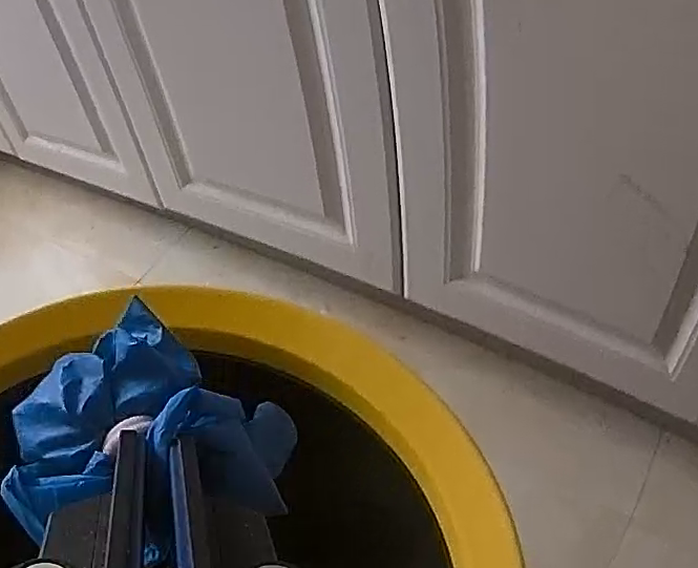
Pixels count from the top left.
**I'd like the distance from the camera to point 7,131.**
Somewhere near 1050 millimeters.

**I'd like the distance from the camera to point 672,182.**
Somewhere near 477 millimeters.

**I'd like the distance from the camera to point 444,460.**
Somewhere near 214 millimeters.

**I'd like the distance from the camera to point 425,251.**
Somewhere near 711 millimeters.

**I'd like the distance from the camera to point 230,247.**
Somewhere near 1007 millimeters.

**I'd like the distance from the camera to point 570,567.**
Somewhere near 649 millimeters.

